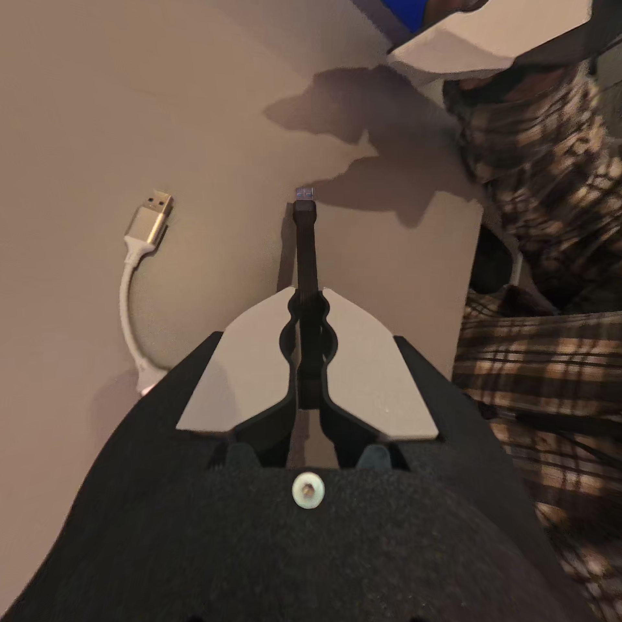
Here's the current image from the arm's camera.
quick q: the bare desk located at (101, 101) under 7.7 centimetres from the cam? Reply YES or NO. NO.
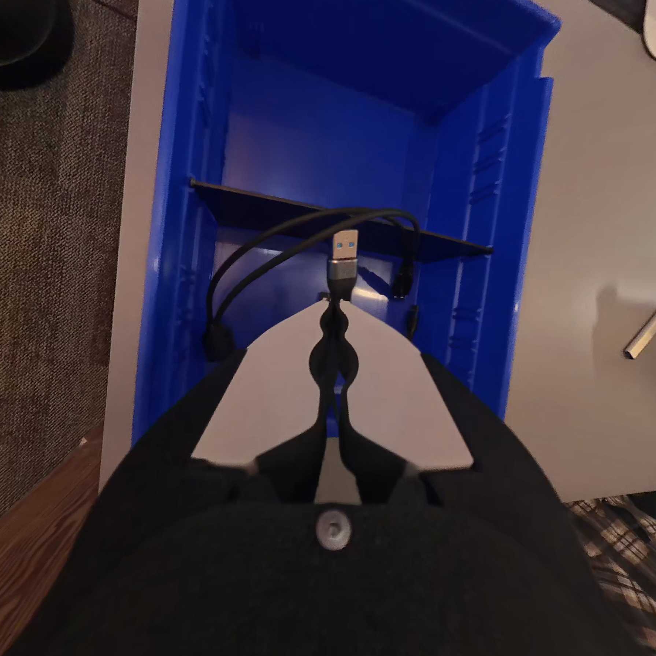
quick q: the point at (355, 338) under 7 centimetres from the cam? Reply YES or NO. NO.
